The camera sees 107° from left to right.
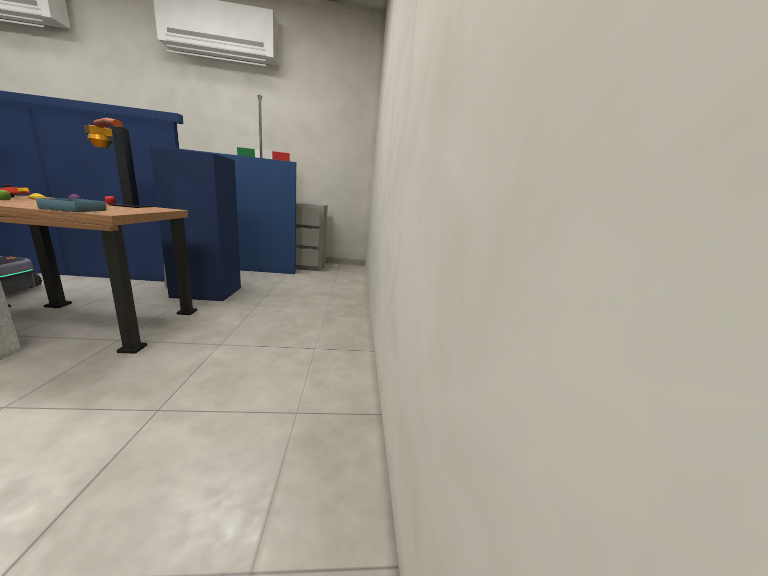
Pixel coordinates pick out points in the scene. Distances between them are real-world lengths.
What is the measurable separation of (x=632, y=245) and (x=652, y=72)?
4.50 inches

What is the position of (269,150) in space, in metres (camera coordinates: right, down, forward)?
(-1.539, -1.848, 3.831)

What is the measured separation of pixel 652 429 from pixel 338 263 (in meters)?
4.291

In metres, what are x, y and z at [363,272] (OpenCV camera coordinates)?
(-0.287, -0.217, 3.998)

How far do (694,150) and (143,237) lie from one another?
3.554 metres

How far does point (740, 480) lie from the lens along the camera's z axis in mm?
134

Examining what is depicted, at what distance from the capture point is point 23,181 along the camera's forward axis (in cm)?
248.0

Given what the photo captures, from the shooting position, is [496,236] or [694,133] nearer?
[694,133]

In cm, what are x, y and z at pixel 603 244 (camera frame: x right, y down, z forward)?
(16.7, -3.3, 21.7)

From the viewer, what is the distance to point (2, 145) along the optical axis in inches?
94.10

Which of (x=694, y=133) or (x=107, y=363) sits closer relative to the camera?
(x=694, y=133)

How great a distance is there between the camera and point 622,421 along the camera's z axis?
7.59 inches

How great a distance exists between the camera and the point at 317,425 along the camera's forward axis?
127.5 centimetres

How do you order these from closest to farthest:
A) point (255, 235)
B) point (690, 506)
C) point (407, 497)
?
1. point (690, 506)
2. point (407, 497)
3. point (255, 235)

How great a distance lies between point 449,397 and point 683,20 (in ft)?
1.633

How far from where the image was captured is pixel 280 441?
3.853 ft

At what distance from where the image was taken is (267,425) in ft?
4.091

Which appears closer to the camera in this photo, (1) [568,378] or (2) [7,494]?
(1) [568,378]

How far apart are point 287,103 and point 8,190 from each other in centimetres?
287.3

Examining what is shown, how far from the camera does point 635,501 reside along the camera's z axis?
0.181 m

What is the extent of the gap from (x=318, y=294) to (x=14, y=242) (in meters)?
2.779

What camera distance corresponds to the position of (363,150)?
393.2cm

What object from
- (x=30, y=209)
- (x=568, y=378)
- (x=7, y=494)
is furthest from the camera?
(x=30, y=209)
